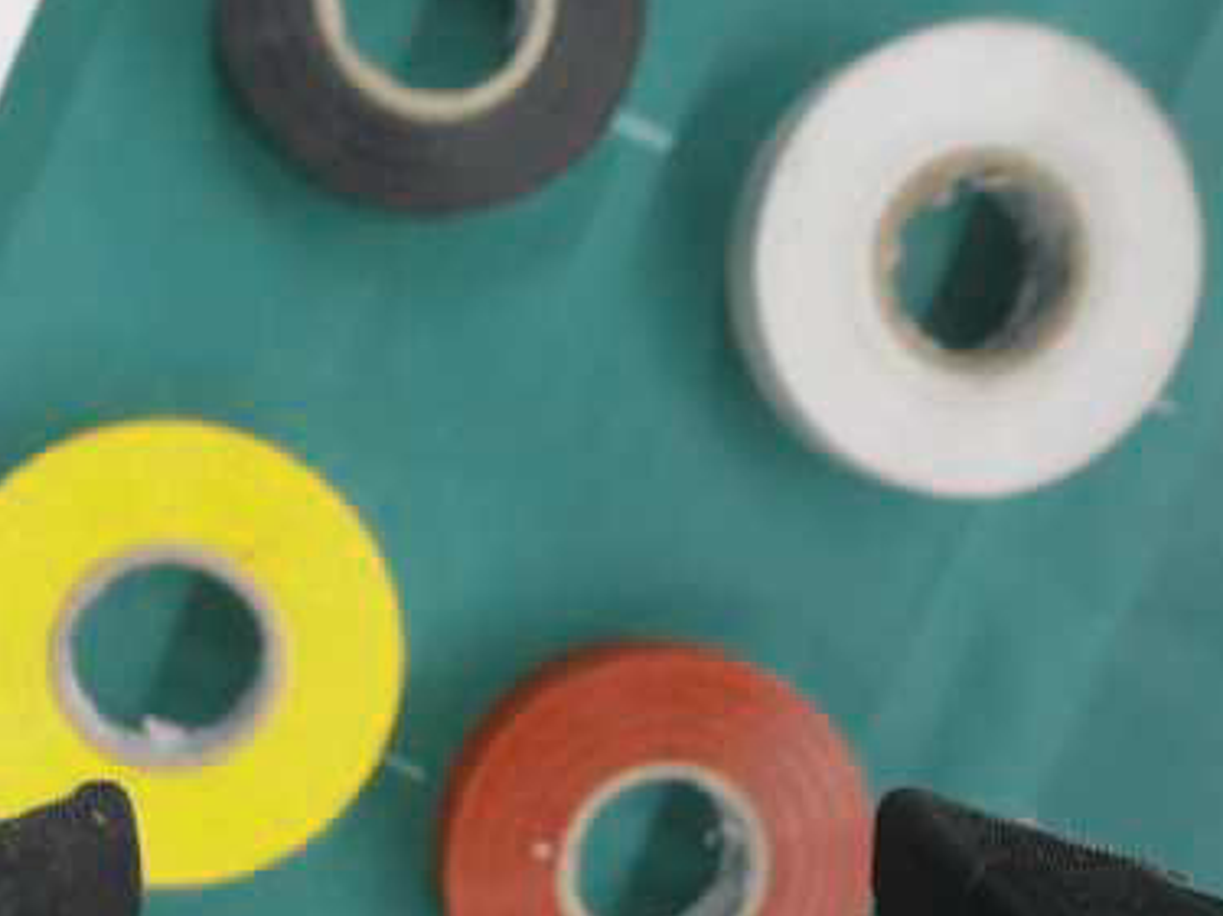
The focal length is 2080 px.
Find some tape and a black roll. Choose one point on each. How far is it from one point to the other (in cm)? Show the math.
Tape: pixel (236, 797), depth ≈ 34.1 cm
Black roll: pixel (438, 154), depth ≈ 32.7 cm
Gap in the image plane ≈ 10.7 cm
Depth gap = 34.1 - 32.7 = 1.4 cm
Distance = √(gap in the image plane² + depth gap²) = √(10.7² + 1.4²) = 10.8 cm
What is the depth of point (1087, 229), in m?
0.345
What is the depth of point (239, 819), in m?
0.341
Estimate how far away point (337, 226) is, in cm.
34.4
